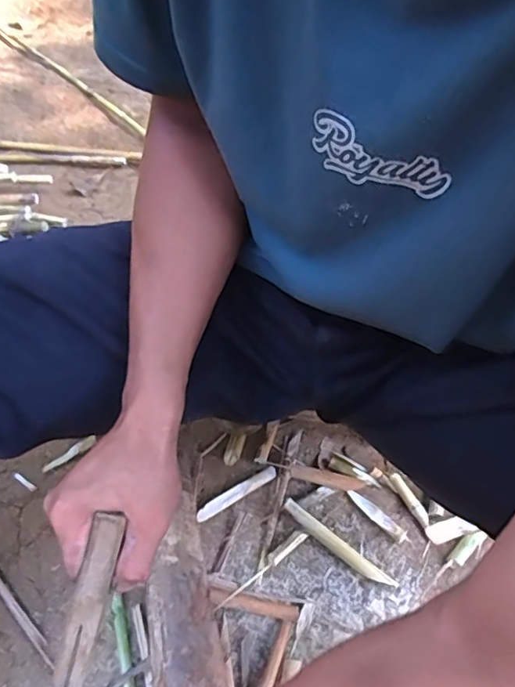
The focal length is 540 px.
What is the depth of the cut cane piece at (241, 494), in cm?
61.6
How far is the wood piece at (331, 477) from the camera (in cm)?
63.1
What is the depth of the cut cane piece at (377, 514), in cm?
60.8
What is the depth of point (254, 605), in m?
0.533
